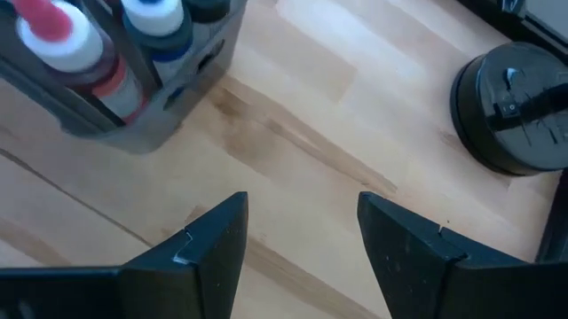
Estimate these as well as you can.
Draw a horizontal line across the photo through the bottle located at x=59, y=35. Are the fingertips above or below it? The fingertips appear below the bottle located at x=59, y=35 in the photo.
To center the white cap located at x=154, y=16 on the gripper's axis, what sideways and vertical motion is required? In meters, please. Move the gripper 0.073 m to the left and 0.072 m up.
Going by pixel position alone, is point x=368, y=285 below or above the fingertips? Point x=368, y=285 appears below the fingertips in the picture.
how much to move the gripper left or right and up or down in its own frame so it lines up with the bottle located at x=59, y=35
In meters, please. The sideways and vertical offset from the gripper's axis to the bottle located at x=59, y=35 is 0.108 m to the left and 0.062 m up.
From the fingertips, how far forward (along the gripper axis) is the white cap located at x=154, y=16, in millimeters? 60 mm or so.
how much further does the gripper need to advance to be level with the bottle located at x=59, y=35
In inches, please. 1.6 in along the approach axis.
